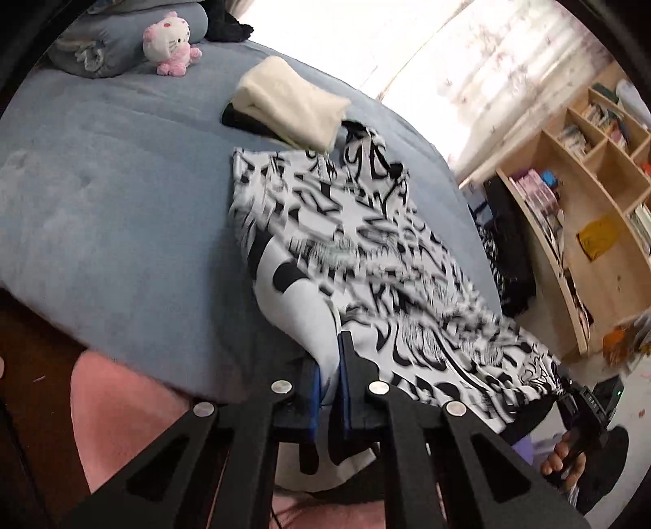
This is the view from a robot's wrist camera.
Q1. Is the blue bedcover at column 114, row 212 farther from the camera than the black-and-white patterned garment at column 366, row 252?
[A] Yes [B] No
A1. B

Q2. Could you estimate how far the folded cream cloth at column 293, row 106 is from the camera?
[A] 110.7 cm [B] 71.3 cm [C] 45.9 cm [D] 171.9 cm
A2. C

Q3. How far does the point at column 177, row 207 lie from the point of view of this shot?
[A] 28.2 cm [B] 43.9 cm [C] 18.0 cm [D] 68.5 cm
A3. A

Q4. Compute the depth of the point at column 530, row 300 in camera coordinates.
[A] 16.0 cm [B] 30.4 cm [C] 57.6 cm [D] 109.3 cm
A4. D

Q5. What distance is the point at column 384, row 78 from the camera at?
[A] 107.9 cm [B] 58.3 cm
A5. A

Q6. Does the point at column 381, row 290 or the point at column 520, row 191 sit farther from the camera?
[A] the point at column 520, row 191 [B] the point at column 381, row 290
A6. A

